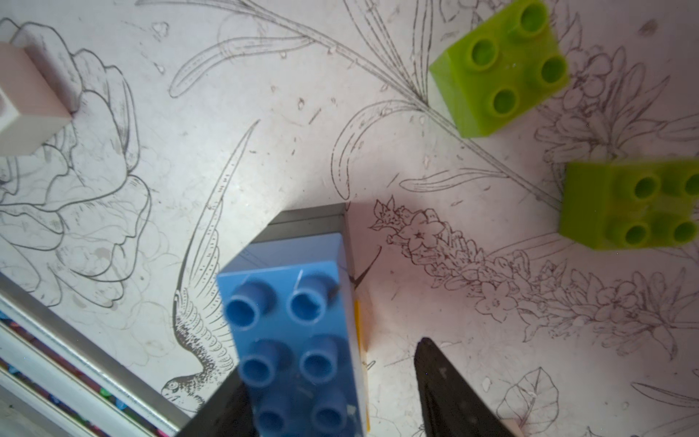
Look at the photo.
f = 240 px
Q1. Tell me the distance from the viewpoint to the spot at (438, 262).
1: 6 cm
2: 12 cm
A1. 2

Q2. Tell me how far into the scene the spot at (306, 369) sits, measured from the camera.
1: 6 cm
2: 9 cm
A2. 1

Q3. Judge whether the spot at (241, 344) lies more than 10 cm away from the camera.
1: No
2: Yes
A3. 1

Q4. Which has the larger distance to the camera, the spot at (584, 35) or the spot at (74, 283)?
1: the spot at (584, 35)
2: the spot at (74, 283)
A4. 2

Q5. Guess how far the spot at (151, 295) is from the lens.
1: 13 cm
2: 20 cm
A5. 1

Q6. Estimate how far from the lens the spot at (98, 291) is.
1: 13 cm
2: 26 cm
3: 51 cm
A6. 1

